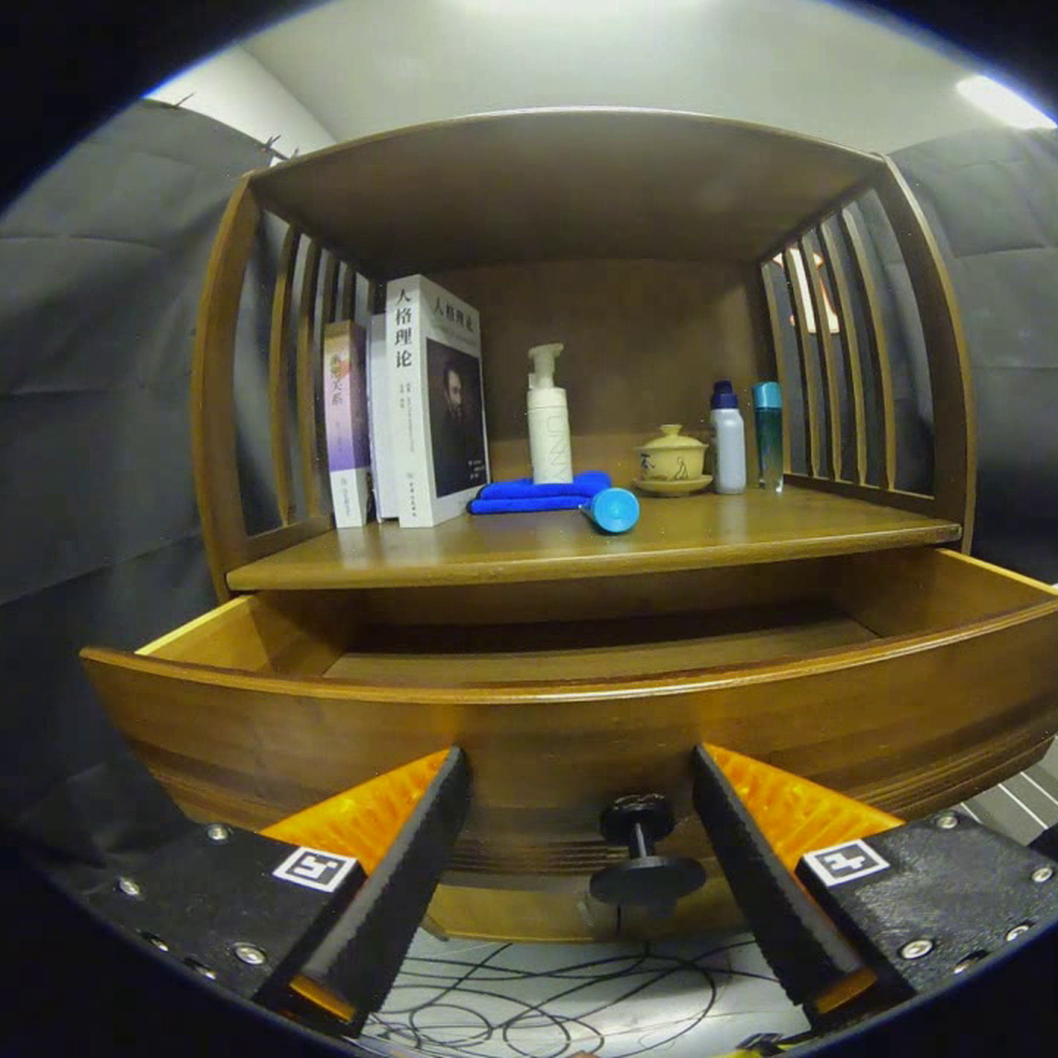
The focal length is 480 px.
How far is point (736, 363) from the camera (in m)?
0.56
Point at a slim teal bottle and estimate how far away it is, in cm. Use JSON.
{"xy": [766, 394], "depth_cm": 47.6}
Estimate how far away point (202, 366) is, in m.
0.22
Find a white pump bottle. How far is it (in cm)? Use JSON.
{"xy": [550, 443], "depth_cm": 48.1}
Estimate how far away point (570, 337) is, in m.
0.55
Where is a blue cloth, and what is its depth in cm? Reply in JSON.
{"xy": [504, 497], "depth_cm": 45.7}
